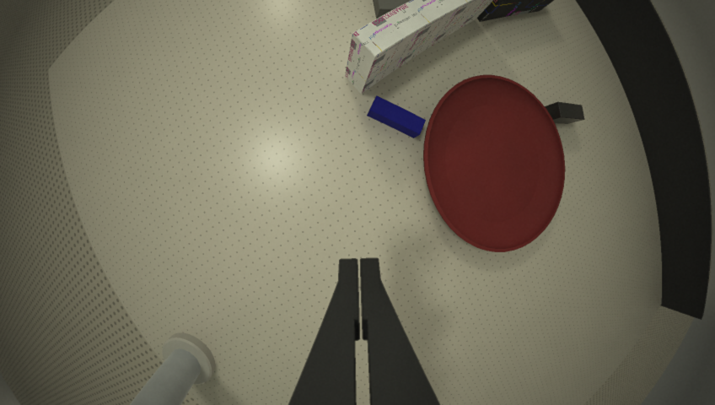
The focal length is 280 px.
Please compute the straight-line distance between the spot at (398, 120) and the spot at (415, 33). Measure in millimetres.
112
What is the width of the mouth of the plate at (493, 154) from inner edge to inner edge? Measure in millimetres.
248
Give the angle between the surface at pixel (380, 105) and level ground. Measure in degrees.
0
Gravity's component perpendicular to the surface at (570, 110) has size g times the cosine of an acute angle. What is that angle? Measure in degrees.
0
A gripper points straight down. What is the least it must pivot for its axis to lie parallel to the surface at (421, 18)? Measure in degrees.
90
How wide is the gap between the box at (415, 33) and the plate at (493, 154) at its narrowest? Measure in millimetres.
68
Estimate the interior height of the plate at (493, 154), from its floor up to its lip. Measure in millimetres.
25
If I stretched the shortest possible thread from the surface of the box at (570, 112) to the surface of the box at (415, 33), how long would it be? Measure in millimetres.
186
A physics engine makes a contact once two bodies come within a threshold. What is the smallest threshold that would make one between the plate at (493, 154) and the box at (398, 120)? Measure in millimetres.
5
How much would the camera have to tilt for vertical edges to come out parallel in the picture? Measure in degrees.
83
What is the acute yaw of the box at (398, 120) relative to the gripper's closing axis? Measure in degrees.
26
